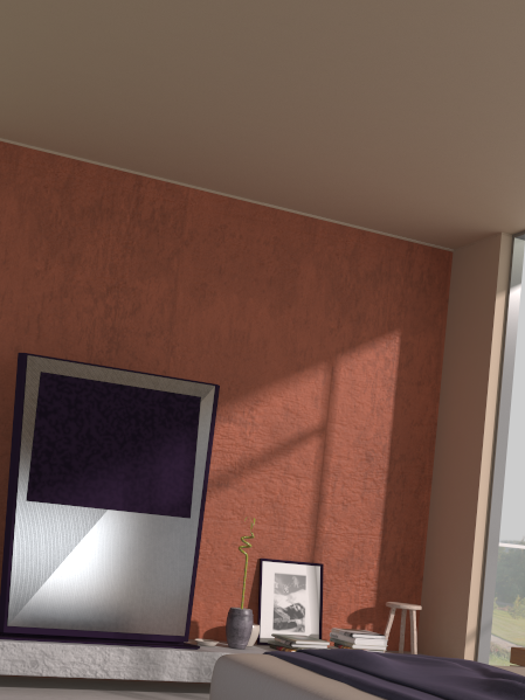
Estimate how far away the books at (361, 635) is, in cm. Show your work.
Endpoints: (329, 635), (386, 640)
Actual span ~ 36.5 cm
Span in the image = sqrt((386 - 329)**2 + (640 - 635)**2) = 57 px
Focal length ~ 1040 px
Distance = focal length * actual span / span in the image = 1040 * 36.5 / 57 = 666.0 cm
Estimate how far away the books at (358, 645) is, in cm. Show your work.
Endpoints: (329, 644), (386, 644)
Actual span ~ 36.3 cm
Span in the image = 386 - 329 = 57 px
Distance = focal length * actual span / span in the image = 1040 * 36.3 / 57 = 662.3 cm
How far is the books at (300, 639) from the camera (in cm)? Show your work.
Endpoints: (274, 639), (328, 642)
Actual span ~ 34.2 cm
Span in the image = sqrt((328 - 274)**2 + (642 - 639)**2) = 54 px
Distance = focal length * actual span / span in the image = 1040 * 34.2 / 54 = 658.7 cm
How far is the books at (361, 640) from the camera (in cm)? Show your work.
Endpoints: (329, 636), (386, 642)
Actual span ~ 36.9 cm
Span in the image = sqrt((386 - 329)**2 + (642 - 636)**2) = 57 px
Distance = focal length * actual span / span in the image = 1040 * 36.9 / 57 = 673.3 cm
